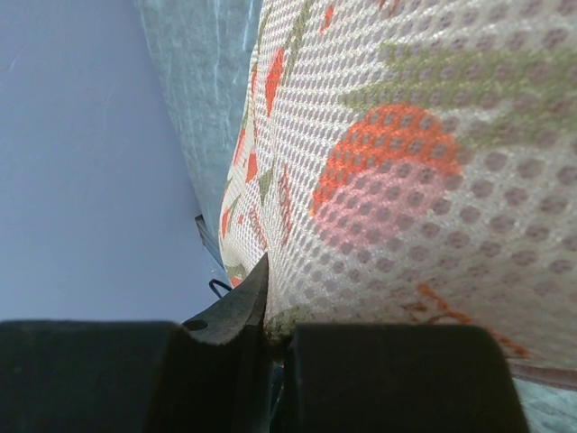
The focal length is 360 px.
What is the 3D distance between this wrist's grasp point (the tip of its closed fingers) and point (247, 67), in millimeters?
196

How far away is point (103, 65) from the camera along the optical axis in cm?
52.3

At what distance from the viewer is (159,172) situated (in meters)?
0.64

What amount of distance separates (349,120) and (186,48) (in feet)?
1.18

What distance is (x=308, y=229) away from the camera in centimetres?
9.1

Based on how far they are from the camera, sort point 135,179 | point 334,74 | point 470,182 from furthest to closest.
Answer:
point 135,179, point 334,74, point 470,182

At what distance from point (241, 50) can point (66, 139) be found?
0.40 meters

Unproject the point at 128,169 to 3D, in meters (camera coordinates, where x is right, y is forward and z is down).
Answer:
(-0.289, 0.610, -0.079)

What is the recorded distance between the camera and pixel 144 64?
554mm

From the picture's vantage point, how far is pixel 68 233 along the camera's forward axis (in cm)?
59.7

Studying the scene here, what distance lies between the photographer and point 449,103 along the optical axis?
64 mm

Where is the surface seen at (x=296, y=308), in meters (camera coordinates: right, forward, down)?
(0.000, 0.083, 0.022)

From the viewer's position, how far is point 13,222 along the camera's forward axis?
0.54 meters

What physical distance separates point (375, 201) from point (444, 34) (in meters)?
0.03

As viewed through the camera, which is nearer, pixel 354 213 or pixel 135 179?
pixel 354 213

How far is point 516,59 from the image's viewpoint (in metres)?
0.06

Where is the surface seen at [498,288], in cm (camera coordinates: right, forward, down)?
(3.5, 6.1, 1.3)

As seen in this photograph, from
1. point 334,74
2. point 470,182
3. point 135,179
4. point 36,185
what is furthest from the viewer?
point 135,179

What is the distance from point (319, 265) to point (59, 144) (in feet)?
1.95

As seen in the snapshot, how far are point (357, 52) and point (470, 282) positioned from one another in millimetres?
61

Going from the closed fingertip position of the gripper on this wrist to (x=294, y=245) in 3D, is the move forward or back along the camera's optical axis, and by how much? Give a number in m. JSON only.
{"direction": "back", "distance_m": 0.054}

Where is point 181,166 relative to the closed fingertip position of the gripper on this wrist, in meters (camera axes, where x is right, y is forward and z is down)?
(-0.208, 0.514, -0.109)

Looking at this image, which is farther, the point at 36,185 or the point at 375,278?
the point at 36,185

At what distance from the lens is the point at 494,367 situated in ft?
0.10

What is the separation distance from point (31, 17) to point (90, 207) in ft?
0.93

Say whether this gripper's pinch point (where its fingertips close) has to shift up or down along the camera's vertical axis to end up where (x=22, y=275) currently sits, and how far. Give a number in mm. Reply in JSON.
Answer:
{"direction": "down", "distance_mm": 82}
